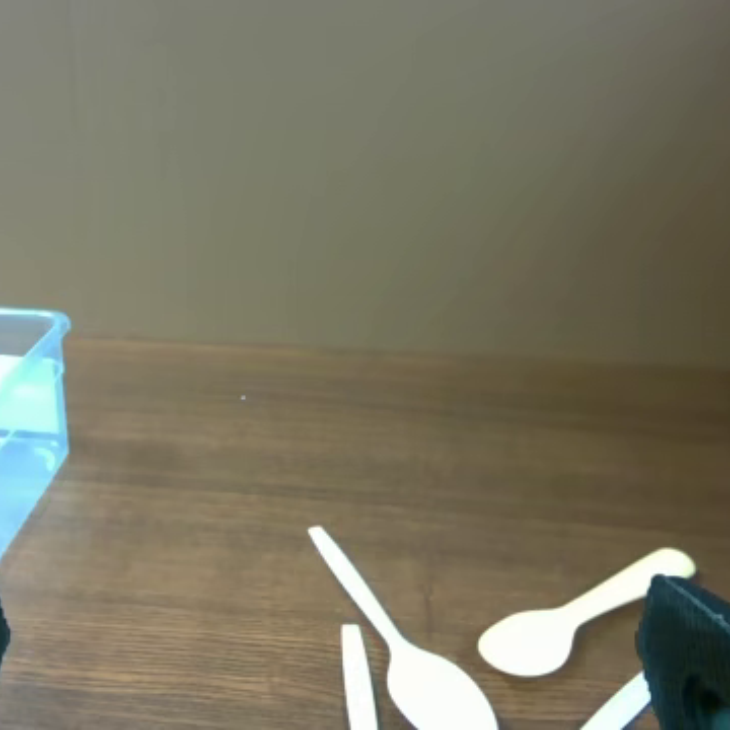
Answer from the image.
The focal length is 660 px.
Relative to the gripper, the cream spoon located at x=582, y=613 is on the right.
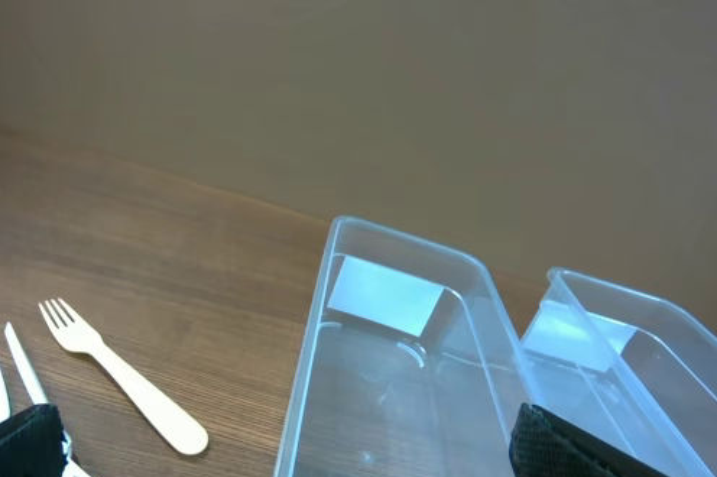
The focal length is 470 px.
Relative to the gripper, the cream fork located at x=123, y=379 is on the left.
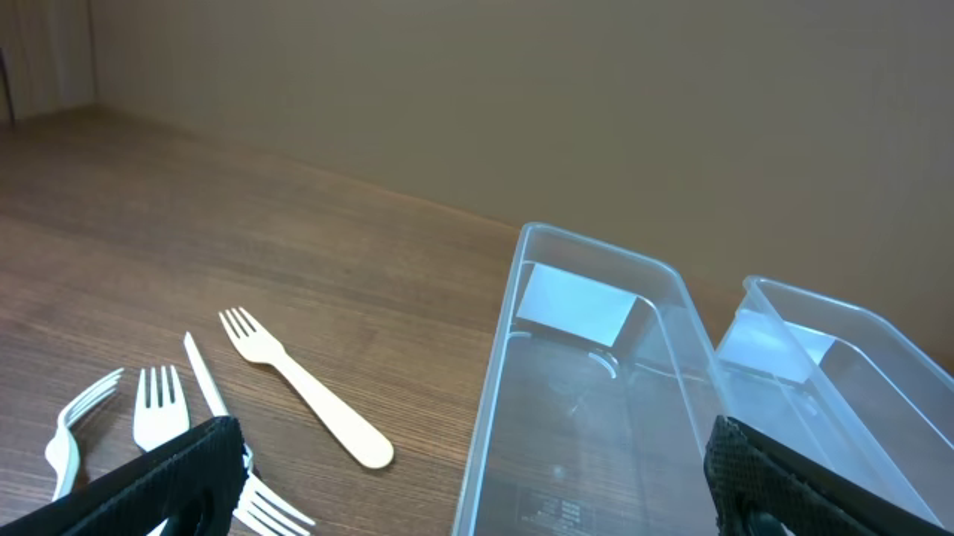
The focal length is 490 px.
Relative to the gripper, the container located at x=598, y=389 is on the right.
